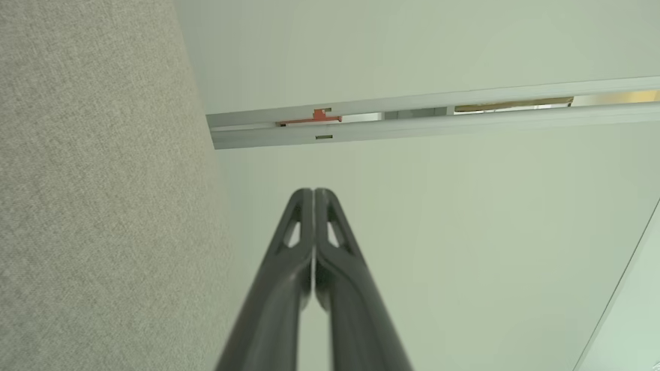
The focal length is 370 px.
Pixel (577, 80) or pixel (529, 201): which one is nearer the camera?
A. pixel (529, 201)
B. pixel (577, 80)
B. pixel (577, 80)

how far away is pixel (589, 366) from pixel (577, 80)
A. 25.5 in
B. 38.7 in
B. 38.7 in

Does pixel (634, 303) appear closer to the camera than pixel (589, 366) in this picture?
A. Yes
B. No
A. Yes

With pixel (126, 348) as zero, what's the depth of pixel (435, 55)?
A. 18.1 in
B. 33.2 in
A. 18.1 in

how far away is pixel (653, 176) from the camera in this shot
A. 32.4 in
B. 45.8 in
A. 32.4 in

